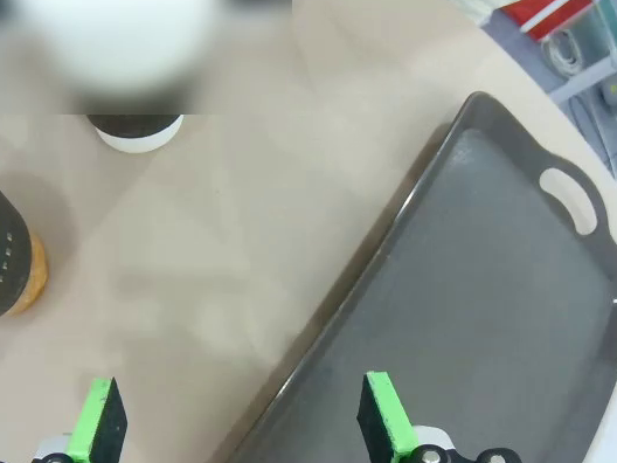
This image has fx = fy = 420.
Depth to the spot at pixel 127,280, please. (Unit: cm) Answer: 23.7
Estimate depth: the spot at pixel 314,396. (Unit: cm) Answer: 25.5
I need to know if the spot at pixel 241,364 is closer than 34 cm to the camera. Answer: yes
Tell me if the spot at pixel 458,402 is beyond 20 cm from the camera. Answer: yes
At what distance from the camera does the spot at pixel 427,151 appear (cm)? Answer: 31.7
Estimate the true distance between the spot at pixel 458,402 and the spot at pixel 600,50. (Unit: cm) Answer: 280.0
